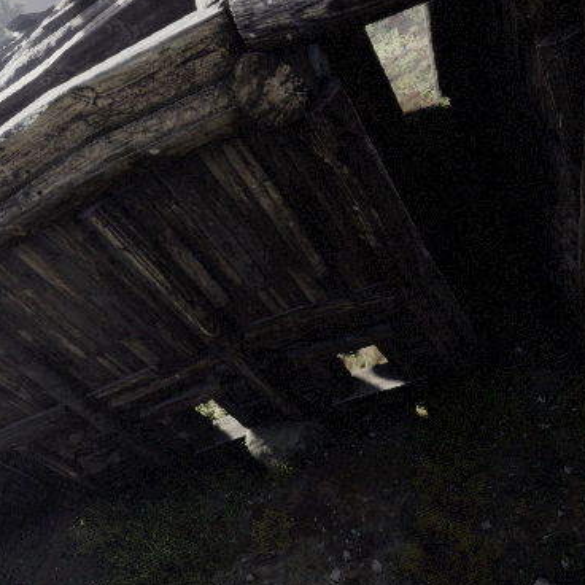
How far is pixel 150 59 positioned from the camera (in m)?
4.49

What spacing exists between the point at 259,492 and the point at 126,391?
2351 mm

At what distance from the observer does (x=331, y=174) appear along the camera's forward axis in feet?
16.2

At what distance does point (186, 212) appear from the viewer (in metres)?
5.37

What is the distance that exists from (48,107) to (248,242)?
205 cm

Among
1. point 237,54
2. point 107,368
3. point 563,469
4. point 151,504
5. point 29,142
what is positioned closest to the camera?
point 237,54

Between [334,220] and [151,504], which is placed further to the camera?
[151,504]

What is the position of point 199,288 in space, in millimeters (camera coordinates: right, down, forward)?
(-1021, 4, 5846)

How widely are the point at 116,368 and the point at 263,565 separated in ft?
10.6

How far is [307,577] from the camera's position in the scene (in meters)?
5.72

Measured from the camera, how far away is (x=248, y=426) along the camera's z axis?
7.44 meters

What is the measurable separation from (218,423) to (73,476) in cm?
272

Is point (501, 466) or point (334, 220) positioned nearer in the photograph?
point (334, 220)

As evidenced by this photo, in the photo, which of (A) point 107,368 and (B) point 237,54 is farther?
(A) point 107,368

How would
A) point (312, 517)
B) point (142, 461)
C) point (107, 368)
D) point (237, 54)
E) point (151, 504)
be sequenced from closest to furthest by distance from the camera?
point (237, 54) < point (312, 517) < point (107, 368) < point (151, 504) < point (142, 461)

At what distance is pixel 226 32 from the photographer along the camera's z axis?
4.31m

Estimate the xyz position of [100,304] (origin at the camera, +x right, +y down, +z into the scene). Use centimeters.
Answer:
(-221, 19, 613)

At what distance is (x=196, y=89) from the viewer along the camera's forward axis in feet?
15.0

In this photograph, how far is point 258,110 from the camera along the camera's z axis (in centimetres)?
454

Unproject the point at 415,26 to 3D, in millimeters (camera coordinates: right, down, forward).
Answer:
(4387, -9049, 19322)

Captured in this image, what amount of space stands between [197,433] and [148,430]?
0.73 metres

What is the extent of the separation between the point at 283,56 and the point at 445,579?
5125mm

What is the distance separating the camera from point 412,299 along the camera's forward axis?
5771 mm
